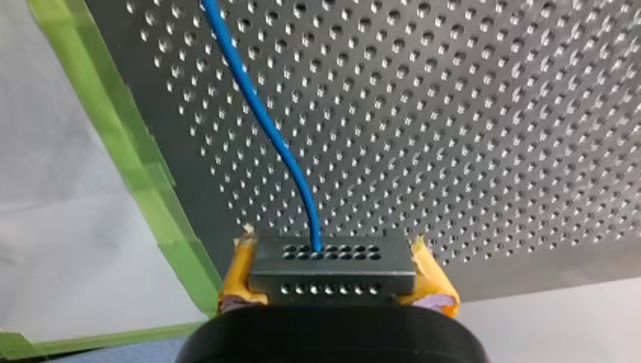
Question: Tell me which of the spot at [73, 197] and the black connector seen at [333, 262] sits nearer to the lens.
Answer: The black connector seen at [333, 262]

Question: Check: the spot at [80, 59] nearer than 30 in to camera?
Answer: Yes

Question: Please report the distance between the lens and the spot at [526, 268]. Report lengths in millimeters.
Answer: 457 mm

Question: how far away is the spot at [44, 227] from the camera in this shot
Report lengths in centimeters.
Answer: 44.7 cm

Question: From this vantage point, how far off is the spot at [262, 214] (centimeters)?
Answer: 42.1 cm

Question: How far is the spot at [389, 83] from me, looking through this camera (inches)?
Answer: 13.5 in

